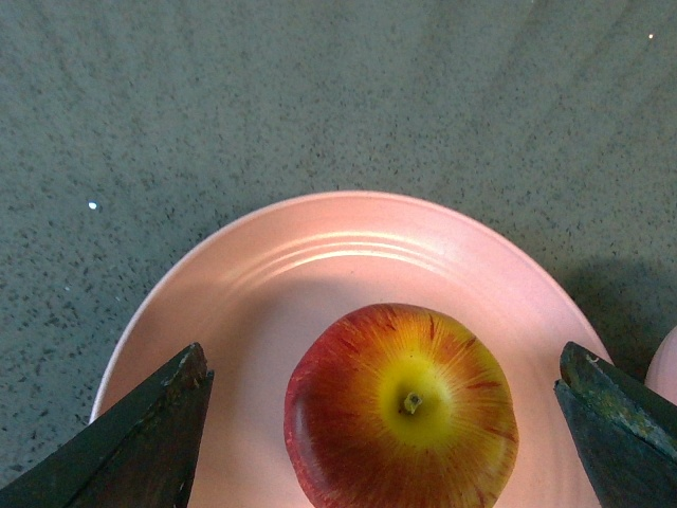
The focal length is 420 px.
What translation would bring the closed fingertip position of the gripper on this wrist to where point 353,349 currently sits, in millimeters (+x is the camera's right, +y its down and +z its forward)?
(-4, 4, 18)

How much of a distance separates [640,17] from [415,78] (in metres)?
0.24

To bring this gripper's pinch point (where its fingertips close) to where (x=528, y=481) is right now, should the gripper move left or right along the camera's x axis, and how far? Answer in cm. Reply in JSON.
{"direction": "right", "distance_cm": 6.5}

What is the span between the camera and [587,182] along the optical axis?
10.20 inches

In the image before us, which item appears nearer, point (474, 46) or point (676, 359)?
point (676, 359)

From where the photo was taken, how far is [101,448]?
6.6 centimetres

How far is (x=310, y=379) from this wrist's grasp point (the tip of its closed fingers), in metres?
0.03

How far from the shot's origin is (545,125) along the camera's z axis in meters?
0.28

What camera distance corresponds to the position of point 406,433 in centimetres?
10.9

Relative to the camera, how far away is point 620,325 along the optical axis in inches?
8.36

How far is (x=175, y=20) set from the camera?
0.28m

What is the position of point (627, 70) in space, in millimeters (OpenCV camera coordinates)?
(225, -147, 325)

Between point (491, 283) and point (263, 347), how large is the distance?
0.346 feet

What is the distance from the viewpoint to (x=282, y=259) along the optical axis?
190mm

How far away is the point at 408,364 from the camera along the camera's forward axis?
119mm

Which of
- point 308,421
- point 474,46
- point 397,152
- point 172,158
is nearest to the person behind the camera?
point 308,421

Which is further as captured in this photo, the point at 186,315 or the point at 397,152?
the point at 397,152

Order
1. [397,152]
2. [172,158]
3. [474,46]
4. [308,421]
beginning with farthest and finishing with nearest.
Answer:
[474,46]
[397,152]
[172,158]
[308,421]

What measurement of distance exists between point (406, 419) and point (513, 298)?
0.331ft

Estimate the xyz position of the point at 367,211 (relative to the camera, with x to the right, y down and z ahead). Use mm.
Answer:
(14, -23, 196)

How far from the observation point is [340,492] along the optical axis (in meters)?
0.10

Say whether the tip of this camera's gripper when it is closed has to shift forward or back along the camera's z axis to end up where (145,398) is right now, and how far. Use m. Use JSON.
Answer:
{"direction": "back", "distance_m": 0.024}

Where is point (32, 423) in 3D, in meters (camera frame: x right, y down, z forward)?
(-0.114, 0.061, 0.156)

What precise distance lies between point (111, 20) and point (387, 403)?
298 mm

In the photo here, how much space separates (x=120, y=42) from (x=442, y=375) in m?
0.28

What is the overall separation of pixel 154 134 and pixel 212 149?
0.107ft
